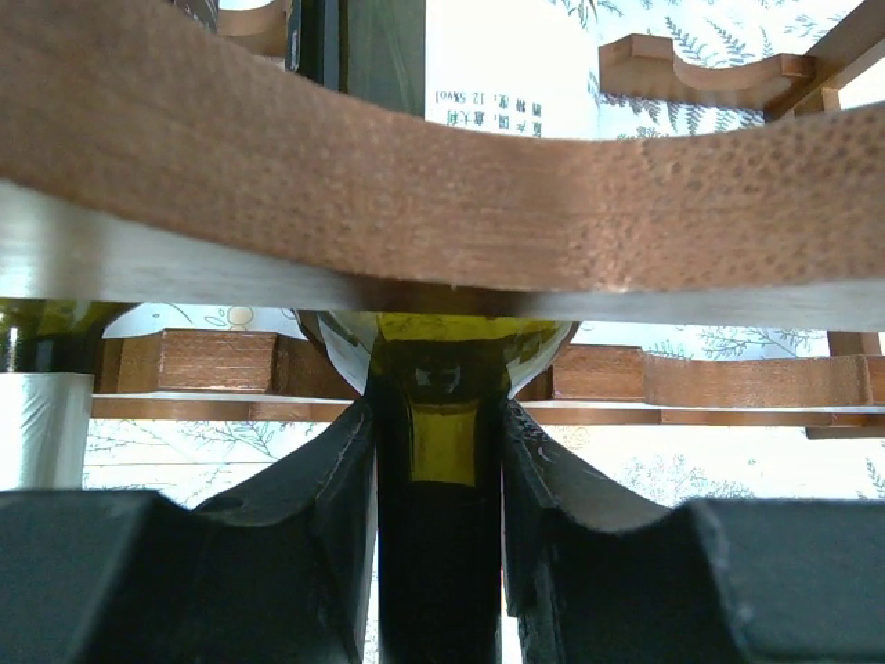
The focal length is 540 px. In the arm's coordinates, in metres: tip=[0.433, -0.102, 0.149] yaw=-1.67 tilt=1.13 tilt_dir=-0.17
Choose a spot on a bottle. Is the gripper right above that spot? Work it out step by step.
Bottle: at (50, 338)
Spot straight below the gripper: (437, 406)
Gap right in the picture ~ -0.092 m
Gap up in the picture ~ 0.010 m
Picture right, in the arm's axes = (cos(yaw), sin(yaw)) = (cos(-1.67), sin(-1.67)) = (-0.099, -0.995)
Picture up, in the arm's axes = (-sin(yaw), cos(yaw)) = (0.995, -0.099)
Move = gap right * picture right + gap up * picture up = -0.092 * (-0.099, -0.995) + 0.010 * (0.995, -0.099) = (0.019, 0.091) m
Goal = tip + move = (0.433, -0.102) + (0.019, 0.091) = (0.452, -0.011) m
Distance to move = sqrt(0.019**2 + 0.091**2) = 0.093 m
Lined up (within 0.02 m)? 0.093 >= 0.02, so no
